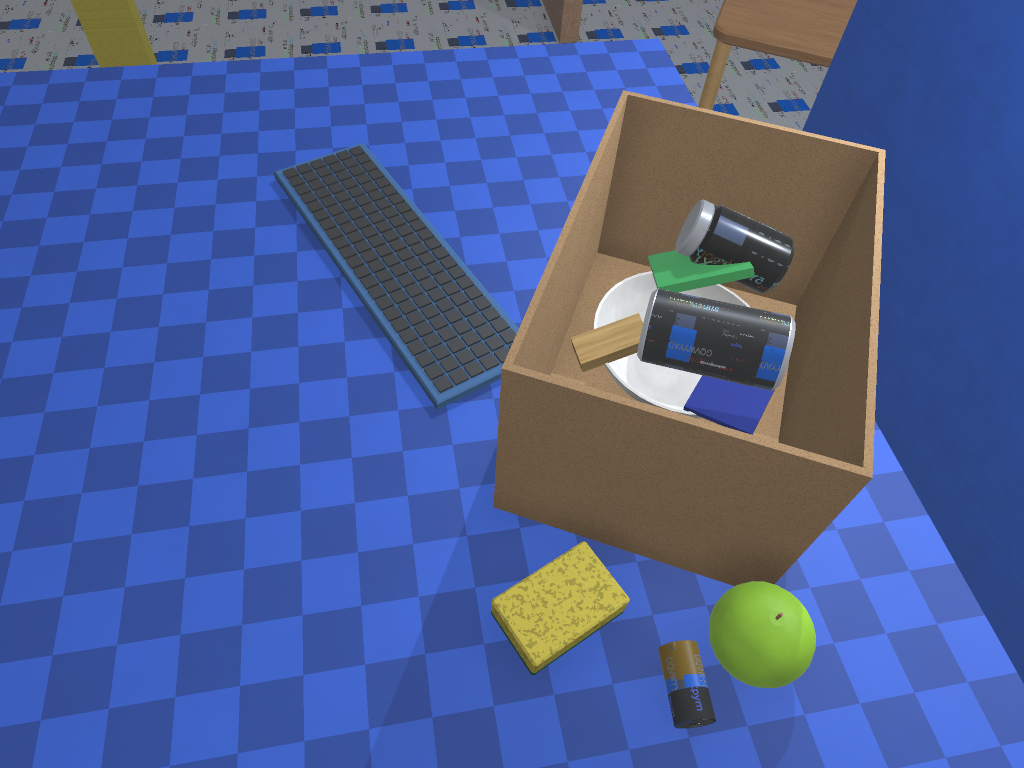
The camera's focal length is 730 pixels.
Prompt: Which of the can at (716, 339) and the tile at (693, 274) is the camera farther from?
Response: tile

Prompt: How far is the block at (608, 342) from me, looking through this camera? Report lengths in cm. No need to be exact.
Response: 68

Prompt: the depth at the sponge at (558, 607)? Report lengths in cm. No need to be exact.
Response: 61

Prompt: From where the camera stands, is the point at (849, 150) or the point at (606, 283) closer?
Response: point at (849, 150)

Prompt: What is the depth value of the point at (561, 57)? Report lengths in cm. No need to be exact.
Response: 118

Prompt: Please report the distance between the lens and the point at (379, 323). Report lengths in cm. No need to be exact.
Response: 81

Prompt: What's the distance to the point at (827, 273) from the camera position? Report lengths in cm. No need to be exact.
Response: 76

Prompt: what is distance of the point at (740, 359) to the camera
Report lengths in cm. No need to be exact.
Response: 60

